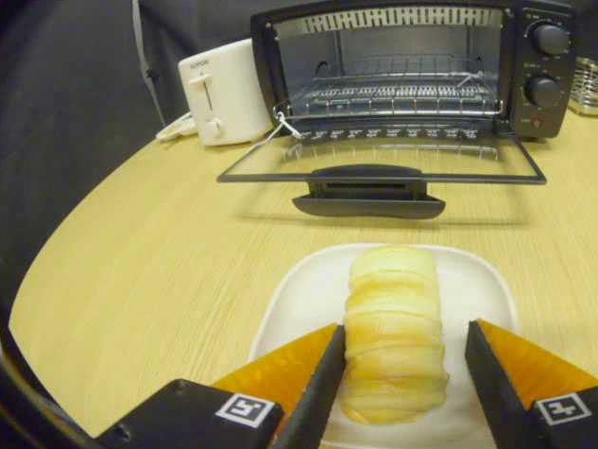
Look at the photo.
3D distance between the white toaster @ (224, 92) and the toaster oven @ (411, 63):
28.4 cm
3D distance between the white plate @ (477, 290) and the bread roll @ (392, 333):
6.6 cm
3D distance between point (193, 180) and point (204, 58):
16.8 cm
